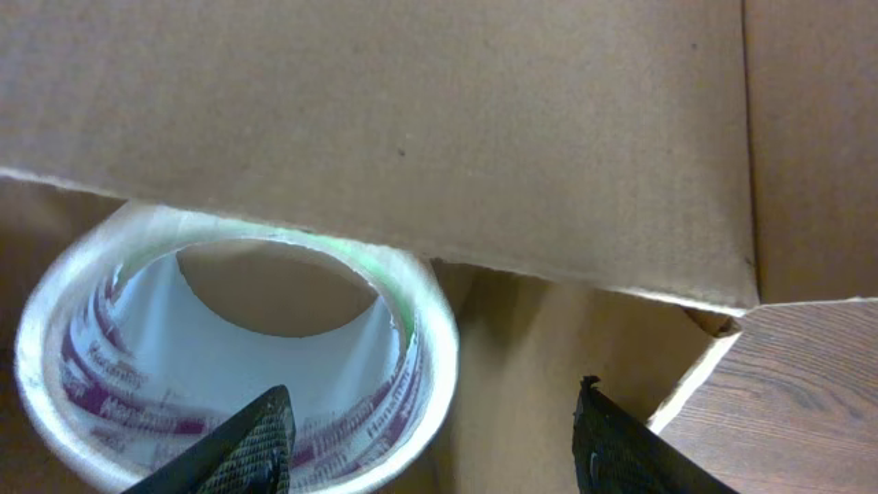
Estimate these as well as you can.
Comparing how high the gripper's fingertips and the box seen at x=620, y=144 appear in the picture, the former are lower.
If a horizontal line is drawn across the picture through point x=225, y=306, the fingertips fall below it.
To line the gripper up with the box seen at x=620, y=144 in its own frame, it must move 2 inches up.
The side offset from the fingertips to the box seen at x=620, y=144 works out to 1 inch to the right.
